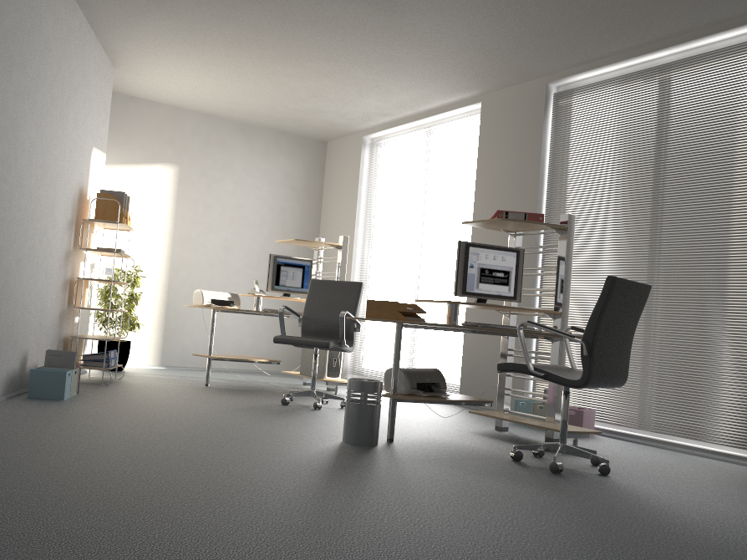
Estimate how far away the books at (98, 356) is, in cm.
650.5
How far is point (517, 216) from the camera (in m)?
5.149
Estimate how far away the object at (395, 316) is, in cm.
467.9
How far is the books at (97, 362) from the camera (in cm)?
650.3
